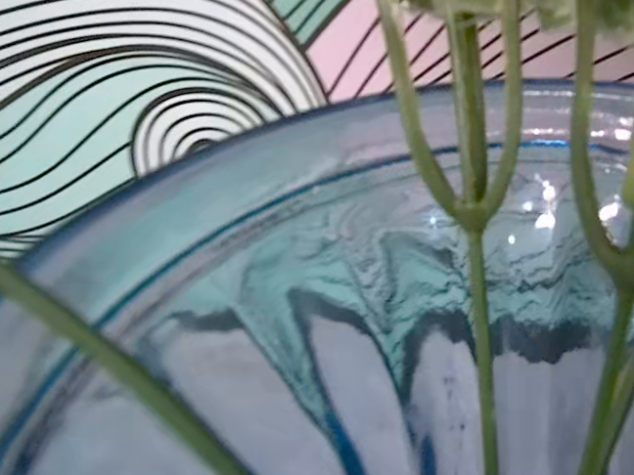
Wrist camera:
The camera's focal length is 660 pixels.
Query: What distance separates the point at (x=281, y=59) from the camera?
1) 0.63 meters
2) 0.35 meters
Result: 2
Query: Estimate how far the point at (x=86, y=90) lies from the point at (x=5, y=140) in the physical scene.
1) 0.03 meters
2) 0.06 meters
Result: 2
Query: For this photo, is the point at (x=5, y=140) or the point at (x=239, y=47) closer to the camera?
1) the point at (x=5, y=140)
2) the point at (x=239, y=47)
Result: 2
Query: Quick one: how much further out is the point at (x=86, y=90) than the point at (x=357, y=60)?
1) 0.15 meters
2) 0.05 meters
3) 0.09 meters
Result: 2
